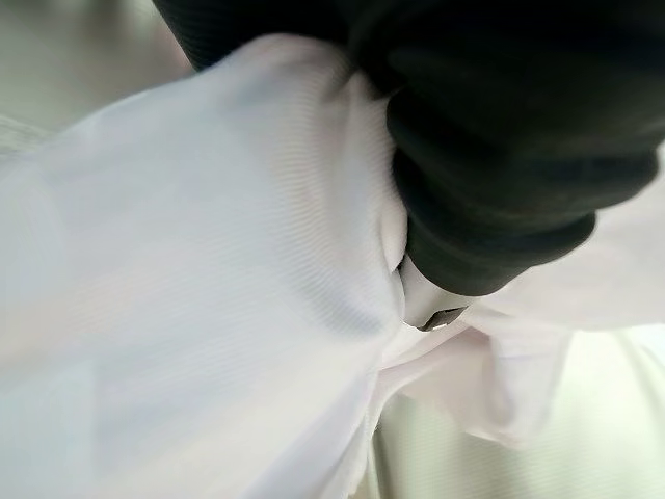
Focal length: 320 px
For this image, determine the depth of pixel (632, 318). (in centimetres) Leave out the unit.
8.7
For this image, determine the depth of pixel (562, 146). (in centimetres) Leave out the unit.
4.5
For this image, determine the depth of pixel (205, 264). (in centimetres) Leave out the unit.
5.8
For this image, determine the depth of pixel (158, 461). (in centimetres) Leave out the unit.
6.9
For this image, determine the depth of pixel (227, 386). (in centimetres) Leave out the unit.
6.0
